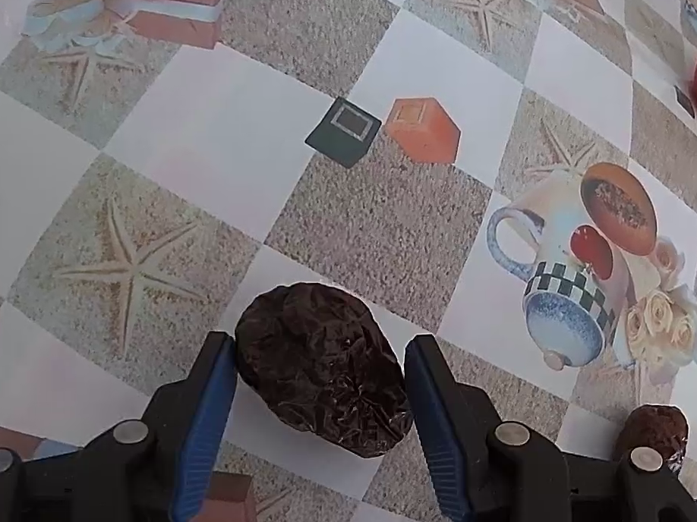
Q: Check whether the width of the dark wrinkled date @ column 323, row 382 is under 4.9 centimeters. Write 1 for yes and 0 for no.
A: 1
